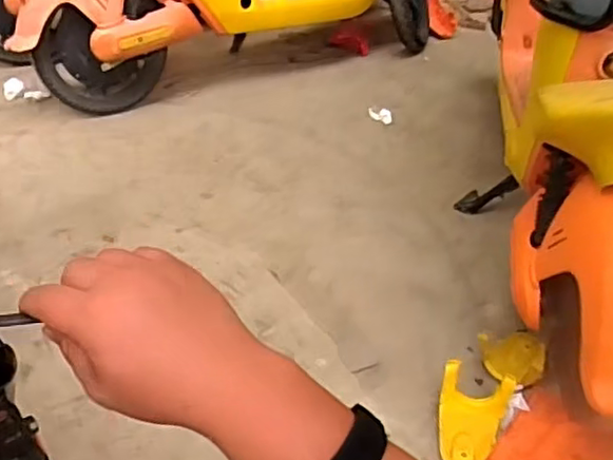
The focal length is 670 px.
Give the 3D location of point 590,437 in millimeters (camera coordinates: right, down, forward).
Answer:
(482, 353, 1160)

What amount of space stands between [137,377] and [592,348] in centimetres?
81.6

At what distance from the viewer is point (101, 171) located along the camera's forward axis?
1768 millimetres

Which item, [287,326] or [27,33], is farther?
[27,33]

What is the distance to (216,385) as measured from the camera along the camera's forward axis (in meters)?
0.348

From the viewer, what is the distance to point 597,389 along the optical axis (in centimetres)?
100.2

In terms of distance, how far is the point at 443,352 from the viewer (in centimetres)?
132.3

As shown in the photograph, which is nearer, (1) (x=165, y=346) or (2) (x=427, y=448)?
(1) (x=165, y=346)

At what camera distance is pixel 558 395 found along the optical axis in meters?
1.248

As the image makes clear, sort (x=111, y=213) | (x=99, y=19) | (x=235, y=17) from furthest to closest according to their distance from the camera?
(x=235, y=17)
(x=99, y=19)
(x=111, y=213)

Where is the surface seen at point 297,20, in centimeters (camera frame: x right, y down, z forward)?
(-3.1, -66.7, 215.0)

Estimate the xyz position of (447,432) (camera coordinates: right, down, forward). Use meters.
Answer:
(0.240, 0.344, 1.147)

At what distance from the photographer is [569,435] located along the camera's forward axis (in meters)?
1.173

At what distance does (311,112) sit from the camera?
84.34 inches

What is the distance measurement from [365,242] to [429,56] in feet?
4.760

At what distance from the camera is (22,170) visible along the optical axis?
1.756 m

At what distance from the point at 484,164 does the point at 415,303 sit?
2.356 ft

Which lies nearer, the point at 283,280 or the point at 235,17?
the point at 283,280

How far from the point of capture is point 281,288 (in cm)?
140.5

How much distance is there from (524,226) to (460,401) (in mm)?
334

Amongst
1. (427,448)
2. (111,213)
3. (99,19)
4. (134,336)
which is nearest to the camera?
(134,336)

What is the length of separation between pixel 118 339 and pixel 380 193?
146.9 cm

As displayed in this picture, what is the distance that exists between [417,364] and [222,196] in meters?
0.703
